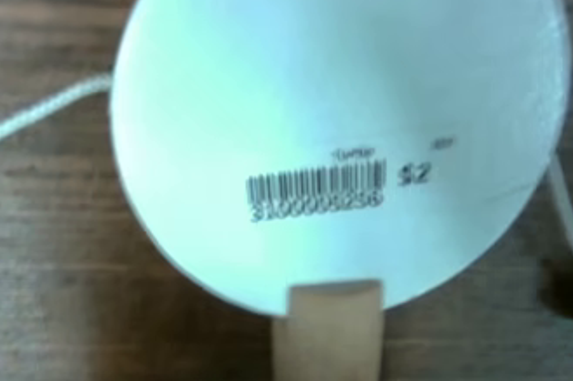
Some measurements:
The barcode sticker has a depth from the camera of 0.070 meters.
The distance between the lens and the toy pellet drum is 0.063 meters.
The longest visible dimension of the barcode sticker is 0.017 meters.
